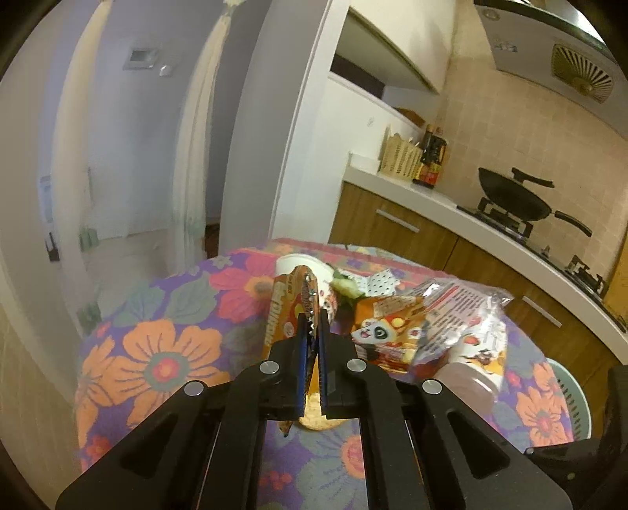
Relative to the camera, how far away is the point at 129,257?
130.8 cm

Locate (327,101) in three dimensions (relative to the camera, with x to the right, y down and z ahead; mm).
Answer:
(34, -418, 542)

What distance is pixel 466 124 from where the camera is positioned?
2.821 feet

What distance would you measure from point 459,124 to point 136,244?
2191mm

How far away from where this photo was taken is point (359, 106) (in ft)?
2.05

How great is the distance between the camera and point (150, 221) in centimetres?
159.8

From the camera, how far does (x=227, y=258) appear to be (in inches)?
12.65

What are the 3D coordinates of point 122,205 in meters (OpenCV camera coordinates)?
(-1.439, -0.405, 1.362)

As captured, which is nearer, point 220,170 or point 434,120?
point 434,120

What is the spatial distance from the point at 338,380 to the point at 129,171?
1924mm

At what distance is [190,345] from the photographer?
0.19 metres

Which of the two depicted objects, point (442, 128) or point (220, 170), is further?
point (220, 170)

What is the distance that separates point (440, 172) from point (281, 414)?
124.4 centimetres

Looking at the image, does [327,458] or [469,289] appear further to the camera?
[469,289]

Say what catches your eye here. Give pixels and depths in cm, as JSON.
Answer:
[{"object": "orange panda snack wrapper", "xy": [280, 314], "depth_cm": 14.0}]

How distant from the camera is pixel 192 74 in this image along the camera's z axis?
53.1 cm

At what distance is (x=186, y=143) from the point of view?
0.64 m

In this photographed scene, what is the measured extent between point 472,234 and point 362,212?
1.128 feet
